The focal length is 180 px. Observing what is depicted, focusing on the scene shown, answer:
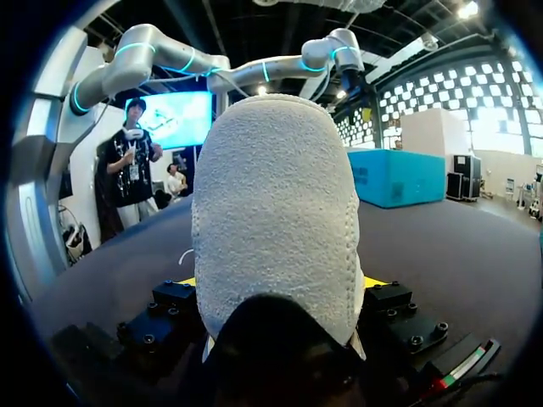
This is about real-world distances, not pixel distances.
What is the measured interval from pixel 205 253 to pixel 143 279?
0.578 ft

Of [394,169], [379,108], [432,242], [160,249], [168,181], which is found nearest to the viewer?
[432,242]

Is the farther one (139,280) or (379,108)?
(379,108)

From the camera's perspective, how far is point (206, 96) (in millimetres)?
1569

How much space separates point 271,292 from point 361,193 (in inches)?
19.19

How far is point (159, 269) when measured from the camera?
0.171 metres

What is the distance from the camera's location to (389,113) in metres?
4.826

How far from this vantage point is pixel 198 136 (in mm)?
1632

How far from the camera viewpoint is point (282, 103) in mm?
57

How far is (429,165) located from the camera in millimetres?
372

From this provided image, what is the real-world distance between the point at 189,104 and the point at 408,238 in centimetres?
209.9

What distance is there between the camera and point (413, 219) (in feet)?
0.948

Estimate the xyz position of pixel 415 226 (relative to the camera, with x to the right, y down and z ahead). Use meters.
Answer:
(0.233, 0.032, 0.252)

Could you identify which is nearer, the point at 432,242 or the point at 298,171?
the point at 298,171

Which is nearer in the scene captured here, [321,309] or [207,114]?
[321,309]

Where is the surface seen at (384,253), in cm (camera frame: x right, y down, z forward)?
(12.4, 5.6, 18.8)

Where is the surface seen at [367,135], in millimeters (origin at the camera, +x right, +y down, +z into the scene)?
(3230, -2803, 5877)

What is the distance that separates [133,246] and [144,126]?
182.7 centimetres

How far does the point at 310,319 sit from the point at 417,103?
6.433m

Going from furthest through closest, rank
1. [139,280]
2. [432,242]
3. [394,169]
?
[394,169]
[432,242]
[139,280]

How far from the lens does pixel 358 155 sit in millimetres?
465

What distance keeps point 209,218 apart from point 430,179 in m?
0.565

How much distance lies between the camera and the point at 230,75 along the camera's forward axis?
52.8 cm
